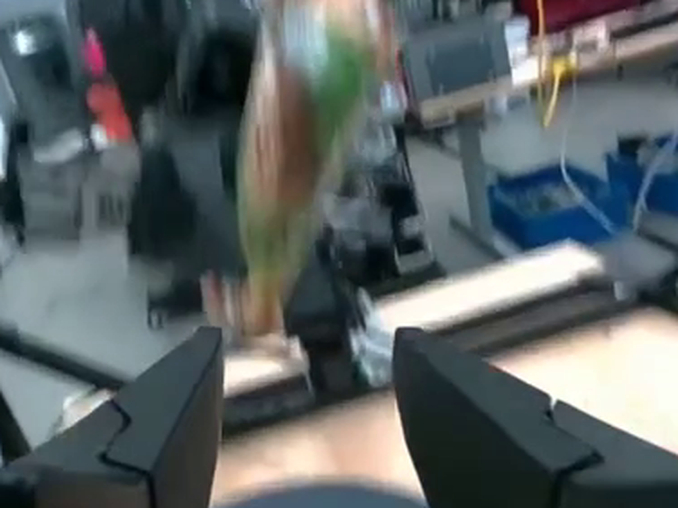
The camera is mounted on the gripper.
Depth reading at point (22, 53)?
About 4.40 meters.
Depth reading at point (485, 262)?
About 2.61 meters.
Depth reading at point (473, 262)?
About 2.63 meters.
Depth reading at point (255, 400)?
About 0.66 meters.
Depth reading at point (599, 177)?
About 2.85 meters.
